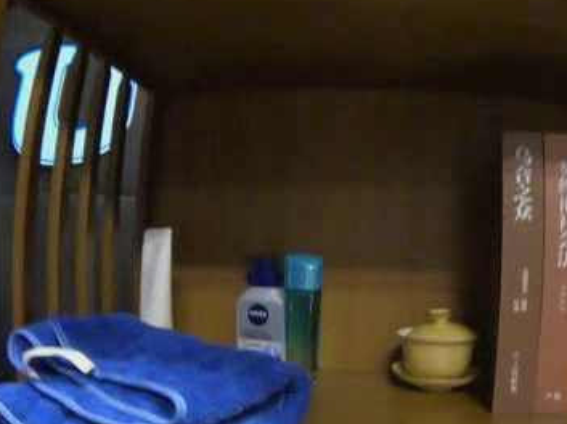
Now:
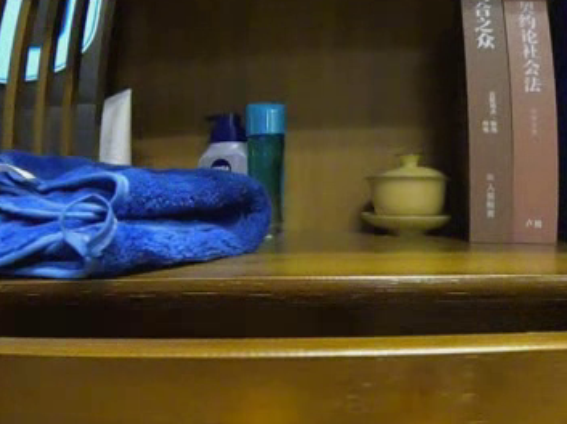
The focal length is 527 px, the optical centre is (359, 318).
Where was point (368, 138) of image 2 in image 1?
[401, 282]
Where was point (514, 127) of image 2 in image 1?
[544, 305]
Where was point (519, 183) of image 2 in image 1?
[543, 361]
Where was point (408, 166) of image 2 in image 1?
[439, 323]
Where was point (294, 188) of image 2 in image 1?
[329, 327]
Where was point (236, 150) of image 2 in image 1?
[274, 296]
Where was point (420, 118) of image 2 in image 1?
[452, 261]
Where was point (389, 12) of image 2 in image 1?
[428, 144]
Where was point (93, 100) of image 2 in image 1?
[133, 225]
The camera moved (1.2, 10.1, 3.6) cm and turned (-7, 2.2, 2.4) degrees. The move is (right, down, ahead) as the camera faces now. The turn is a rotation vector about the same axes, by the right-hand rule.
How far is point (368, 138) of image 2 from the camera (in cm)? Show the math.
In image 1: (401, 282)
Lens distortion: too large to triangulate
Depth by eye: about 53.7 cm
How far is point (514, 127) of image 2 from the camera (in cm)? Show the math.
In image 1: (544, 305)
Lens distortion: too large to triangulate
Depth by eye: about 37.4 cm
